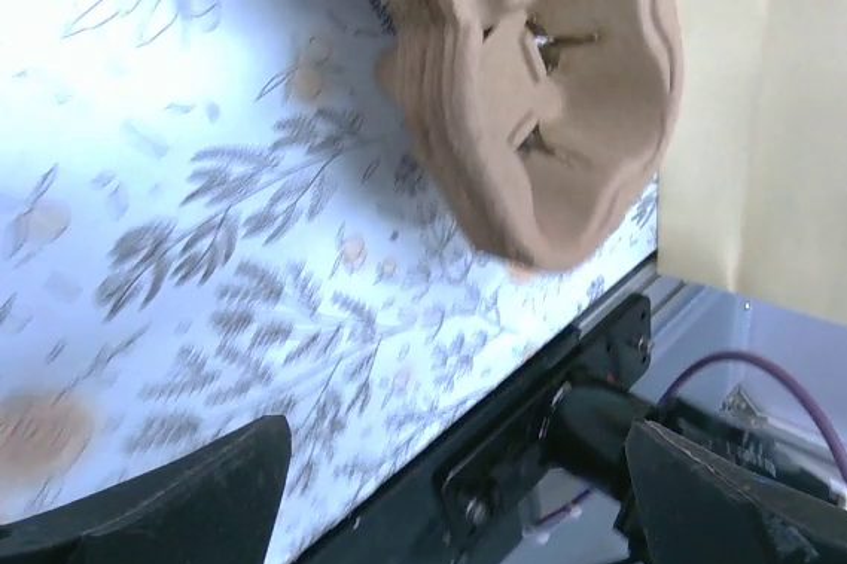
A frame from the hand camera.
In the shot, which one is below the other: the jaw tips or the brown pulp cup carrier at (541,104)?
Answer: The jaw tips appear below the brown pulp cup carrier at (541,104) in the shot.
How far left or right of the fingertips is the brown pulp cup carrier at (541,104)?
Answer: Approximately 3.0 centimeters to the right.
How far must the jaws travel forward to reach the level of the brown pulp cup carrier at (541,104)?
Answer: About 14.2 centimeters along the axis.
